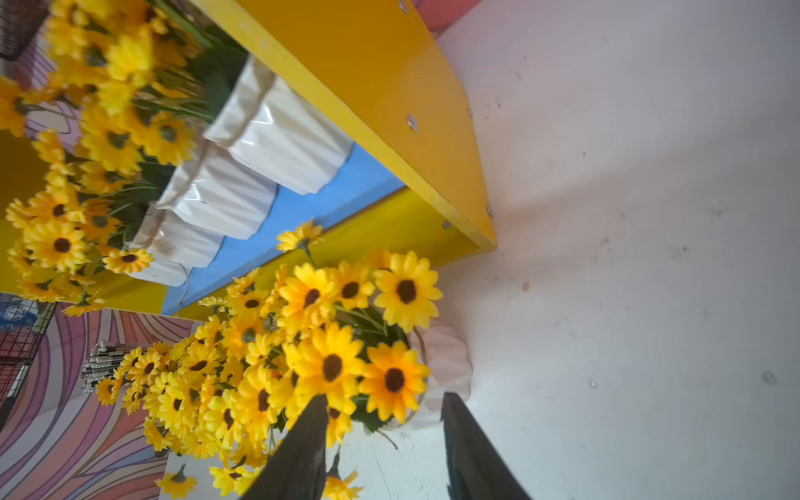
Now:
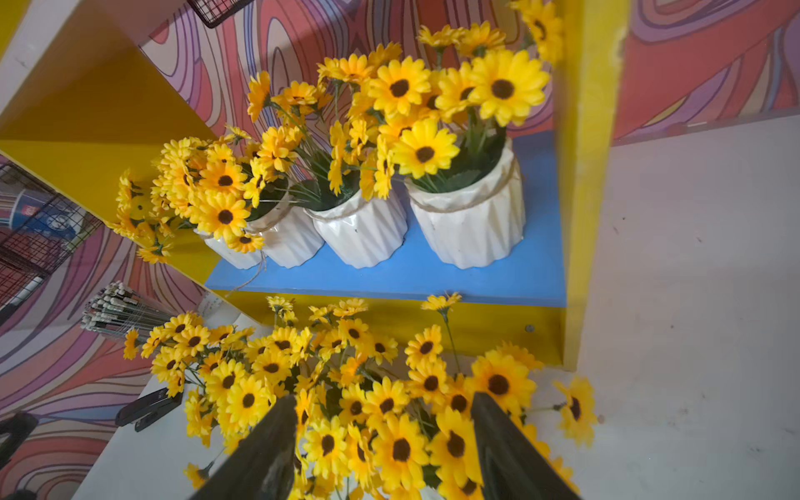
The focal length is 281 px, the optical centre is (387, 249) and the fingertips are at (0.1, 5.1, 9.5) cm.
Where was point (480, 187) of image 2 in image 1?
[237, 92]
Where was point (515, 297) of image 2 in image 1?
[357, 199]
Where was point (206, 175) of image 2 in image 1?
[36, 213]
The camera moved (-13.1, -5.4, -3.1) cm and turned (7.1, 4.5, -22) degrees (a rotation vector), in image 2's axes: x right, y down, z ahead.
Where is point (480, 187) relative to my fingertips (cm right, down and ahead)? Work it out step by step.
In image 1: (237, 92)
Lens distortion: small
Corrected for the turn = (237, 92) rotated by (-7.1, -4.5, 22) degrees = (282, 84)
Disparity in x = 282 - 480 = -198 px
Pixels from centre = 282 - 387 = -105 px
Depth = (focal length * move right - pixels from centre * move ahead) / disparity = (281 * (-13.1) - (-105) * (-3.1)) / (-198) = (-3681.1 - 325.5) / (-198) = -4006.6 / (-198) = 20.2 cm
Right of the camera ~ 6.8 cm
Down from the camera ~ -4.2 cm
From the fingertips = (right, down, depth) - fingertips = (6.8, -4.2, 20.2) - (0.1, 5.1, 9.5) = (6.7, -9.3, 10.7) cm
Between the fingers? no
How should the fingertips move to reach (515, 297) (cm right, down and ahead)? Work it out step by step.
In image 1: (357, 199)
Lens distortion: small
Corrected for the turn = (357, 199) rotated by (-7.1, -4.5, 22) degrees = (350, 222)
Disparity in x = 350 - 515 = -165 px
Pixels from centre = 350 - 387 = -37 px
Depth = (focal length * move right - pixels from centre * move ahead) / disparity = (281 * (-13.1) - (-37) * (-3.1)) / (-165) = (-3681.1 - 114.7) / (-165) = -3795.8 / (-165) = 23.0 cm
Right of the camera ~ 10.6 cm
Down from the camera ~ 3.7 cm
From the fingertips = (right, down, depth) - fingertips = (10.6, 3.7, 23.0) - (0.1, 5.1, 9.5) = (10.5, -1.4, 13.5) cm
Between the fingers? no
